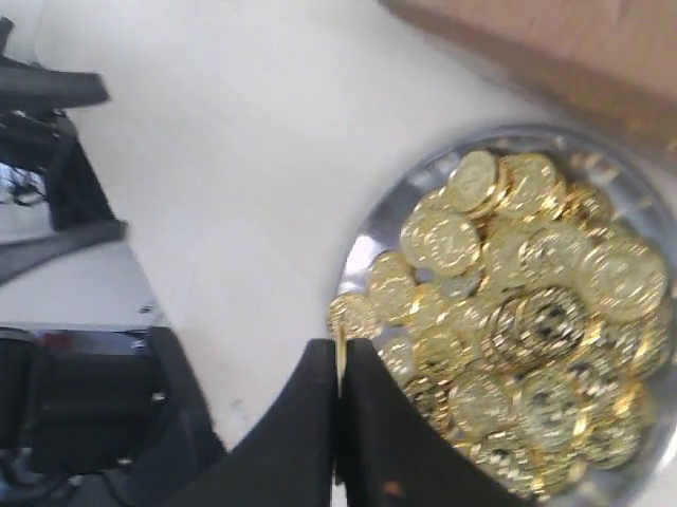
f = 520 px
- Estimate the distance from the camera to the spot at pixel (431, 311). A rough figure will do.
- I'd estimate 30 cm.
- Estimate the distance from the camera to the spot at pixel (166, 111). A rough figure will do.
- I'd estimate 67 cm.
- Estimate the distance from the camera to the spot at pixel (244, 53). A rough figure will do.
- I'd estimate 55 cm.
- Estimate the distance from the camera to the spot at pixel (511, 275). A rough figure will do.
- I'd estimate 27 cm.
